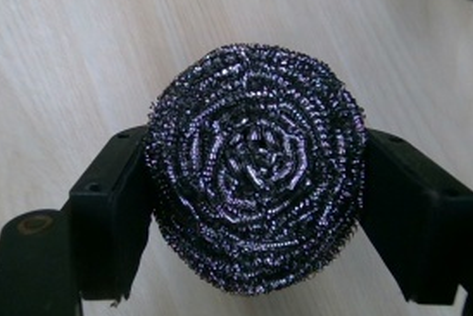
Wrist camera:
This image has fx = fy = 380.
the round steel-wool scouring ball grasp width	0.05 meters
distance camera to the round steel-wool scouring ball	0.07 meters
